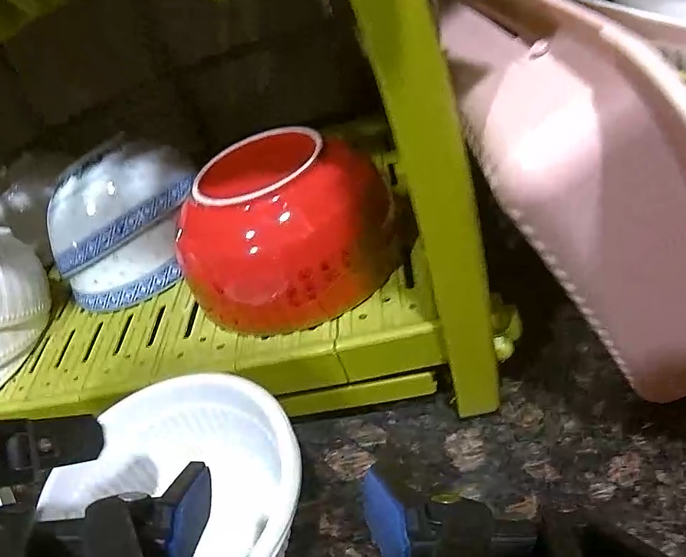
<question>the depth at the green rack seen at (377, 360)? (in mm) Digits only.</question>
<answer>234</answer>
<question>the depth at the spot at pixel (366, 315)? (in mm) Digits only.</question>
<answer>245</answer>
<question>Give me the range from the camera to the spot at pixel (435, 62). (in mm) Digits only.</question>
<answer>144</answer>
